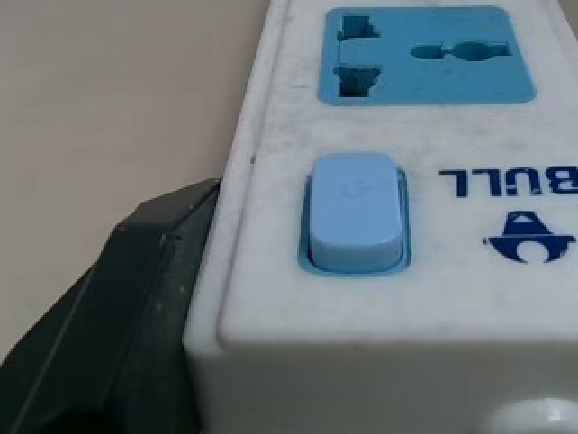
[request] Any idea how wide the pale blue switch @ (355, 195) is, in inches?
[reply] 0.4 in
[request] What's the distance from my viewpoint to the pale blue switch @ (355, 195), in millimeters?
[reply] 81 mm
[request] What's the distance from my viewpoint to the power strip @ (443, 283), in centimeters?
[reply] 7.5 cm
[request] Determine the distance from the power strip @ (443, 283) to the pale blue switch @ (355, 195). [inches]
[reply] 0.6 in
